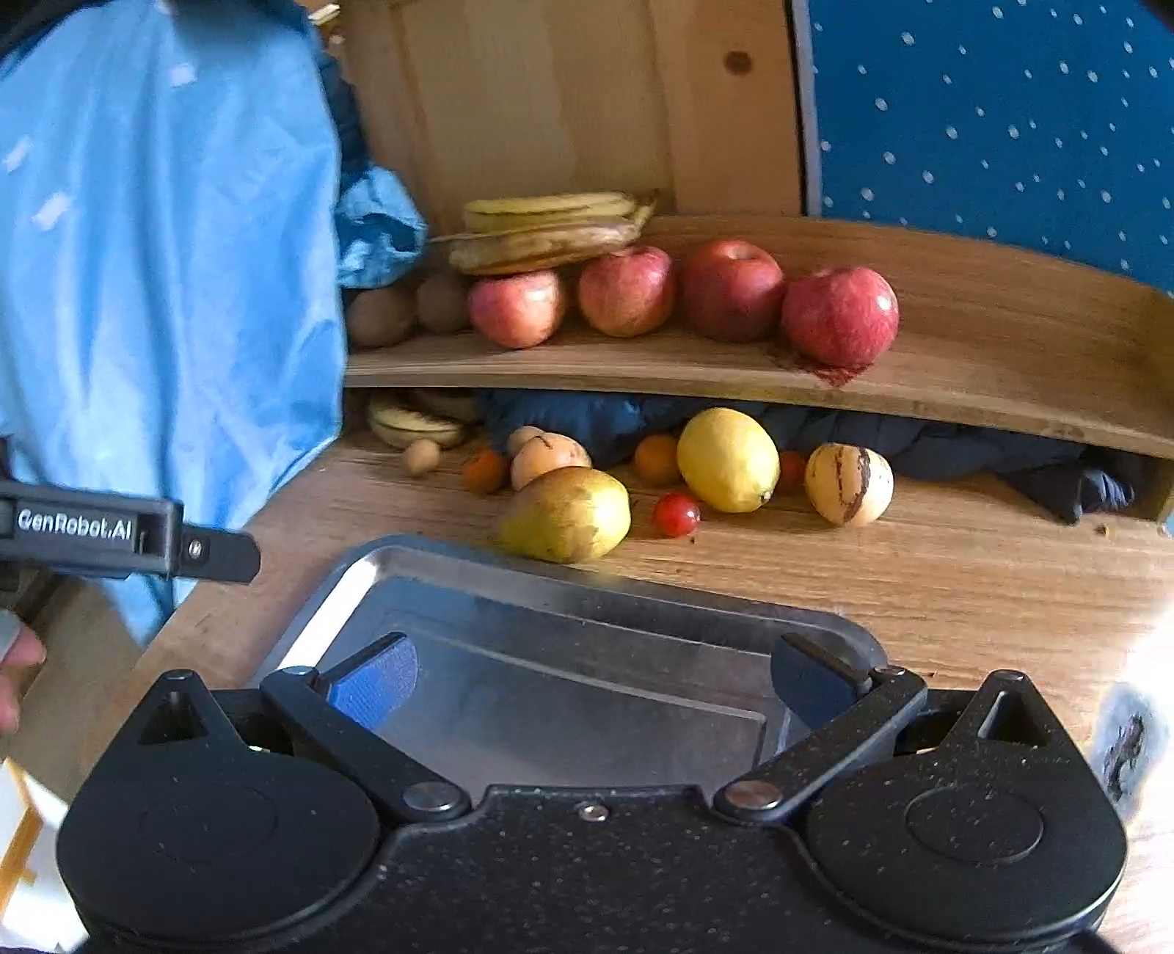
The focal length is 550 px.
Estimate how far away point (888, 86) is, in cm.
23.1
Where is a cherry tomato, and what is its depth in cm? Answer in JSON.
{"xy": [676, 514], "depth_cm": 29.6}
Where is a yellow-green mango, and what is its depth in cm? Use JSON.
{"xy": [566, 513], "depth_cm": 27.4}
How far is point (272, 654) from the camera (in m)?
0.255
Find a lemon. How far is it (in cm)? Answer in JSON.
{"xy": [727, 459], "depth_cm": 28.4}
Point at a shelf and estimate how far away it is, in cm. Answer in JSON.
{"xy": [991, 381], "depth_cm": 26.4}
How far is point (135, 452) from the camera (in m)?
0.304
